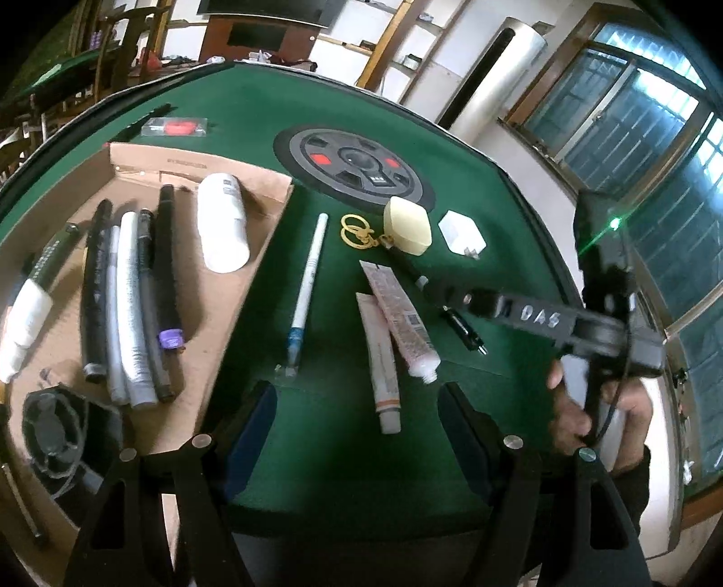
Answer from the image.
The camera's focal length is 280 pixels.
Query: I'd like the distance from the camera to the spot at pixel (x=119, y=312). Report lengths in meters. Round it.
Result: I'd estimate 0.11 meters.
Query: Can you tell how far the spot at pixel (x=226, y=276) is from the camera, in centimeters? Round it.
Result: Somewhere near 17 centimeters.
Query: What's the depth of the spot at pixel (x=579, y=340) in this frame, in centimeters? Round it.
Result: 11 centimeters, roughly.
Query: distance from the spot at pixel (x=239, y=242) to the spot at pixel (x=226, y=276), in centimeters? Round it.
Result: approx 3 centimeters
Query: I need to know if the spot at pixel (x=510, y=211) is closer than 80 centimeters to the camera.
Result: yes
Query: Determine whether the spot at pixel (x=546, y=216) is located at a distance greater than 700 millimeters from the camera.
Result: yes
